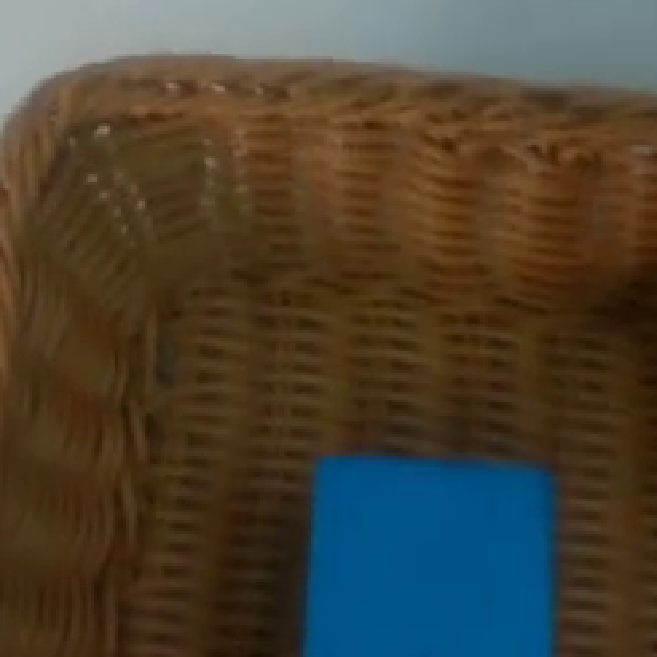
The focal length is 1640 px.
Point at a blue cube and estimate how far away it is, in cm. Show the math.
Position in the image: (430, 553)
Edge pixels: (309, 590), (552, 606)
Apparent size = √((552 - 309)² + (606 - 590)²) = 244 px
Actual size ≈ 4.9 cm
Depth = focal length · actual size / apparent size = 1640 · 4.9 / 244 = 32.9 cm
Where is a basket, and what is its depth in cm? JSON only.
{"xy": [240, 272], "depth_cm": 40.6}
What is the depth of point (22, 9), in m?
0.445
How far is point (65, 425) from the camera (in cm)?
36.6
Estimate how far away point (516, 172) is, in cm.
37.9
